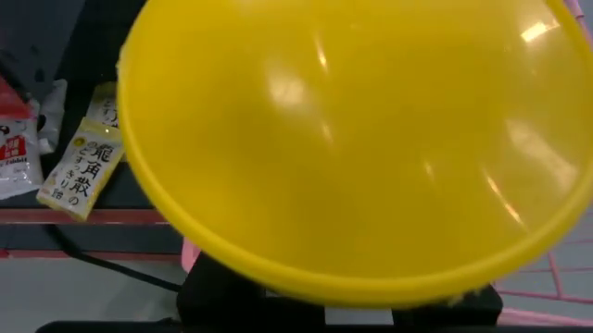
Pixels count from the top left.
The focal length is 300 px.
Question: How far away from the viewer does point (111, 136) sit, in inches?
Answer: 24.7

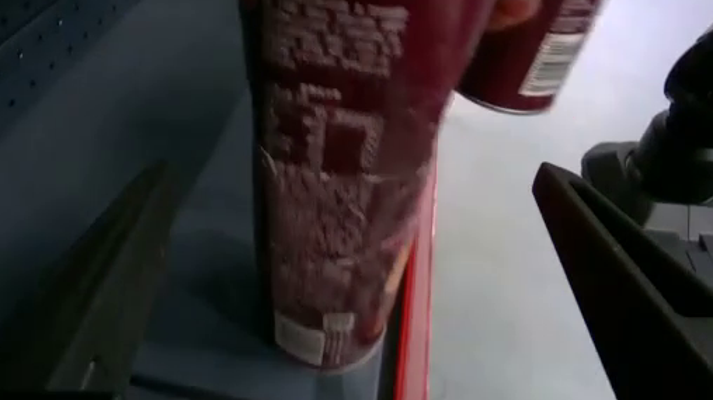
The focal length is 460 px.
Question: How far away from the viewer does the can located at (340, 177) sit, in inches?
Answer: 5.2

